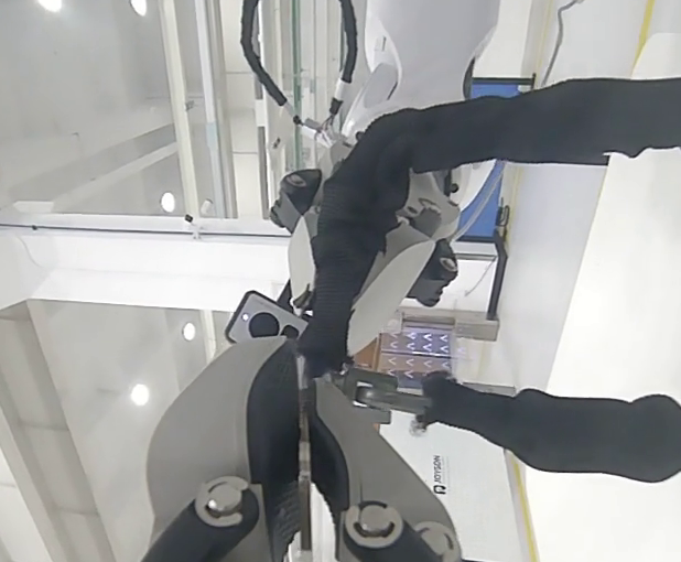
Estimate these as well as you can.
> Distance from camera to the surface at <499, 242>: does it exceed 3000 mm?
Yes.
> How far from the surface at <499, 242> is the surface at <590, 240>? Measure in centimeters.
Straight line: 384.1 cm.
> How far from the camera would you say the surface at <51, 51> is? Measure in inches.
The camera is 174.1 in from the surface at <51, 51>.
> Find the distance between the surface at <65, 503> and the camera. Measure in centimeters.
About 508.8 cm from the camera.
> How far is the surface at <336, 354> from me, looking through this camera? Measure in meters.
I'd say 0.166 m.
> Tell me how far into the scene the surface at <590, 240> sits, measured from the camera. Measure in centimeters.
Maybe 65.6 cm.
